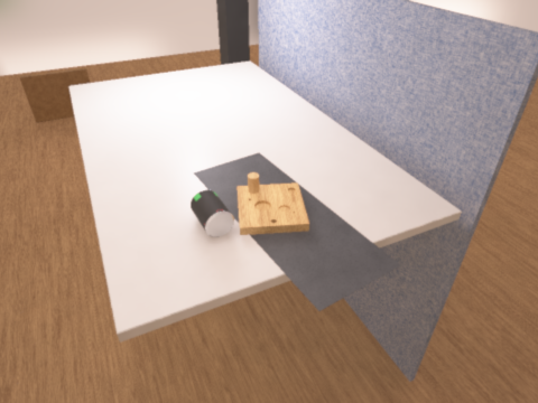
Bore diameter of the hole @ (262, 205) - 4.3 cm
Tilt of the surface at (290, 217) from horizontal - 1 deg
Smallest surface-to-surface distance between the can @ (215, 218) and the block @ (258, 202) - 1.3 cm
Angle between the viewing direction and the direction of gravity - 54 deg
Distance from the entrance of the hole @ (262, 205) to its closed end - 0.9 cm
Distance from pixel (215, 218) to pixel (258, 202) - 15.8 cm
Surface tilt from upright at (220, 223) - 0 deg
